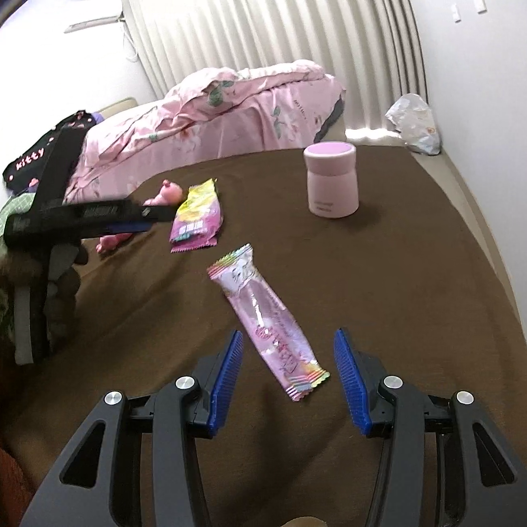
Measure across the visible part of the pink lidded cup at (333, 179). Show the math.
Real size ≈ 4.8 cm
Endpoints: (306, 181), (357, 178)
Size in pixels = √((357 − 306)² + (181 − 178)²) = 51 px
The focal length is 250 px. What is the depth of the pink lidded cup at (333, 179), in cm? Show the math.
Distance from the camera = focal length × real size / size in pixels = 250 × 4.8 / 51 = 23.5 cm
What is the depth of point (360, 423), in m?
0.07
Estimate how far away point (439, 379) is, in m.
0.11
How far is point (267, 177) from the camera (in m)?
0.34
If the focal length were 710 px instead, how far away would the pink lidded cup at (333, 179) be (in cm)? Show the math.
Distance from the camera = focal length × real size / size in pixels = 710 × 4.8 / 51 = 66.8 cm
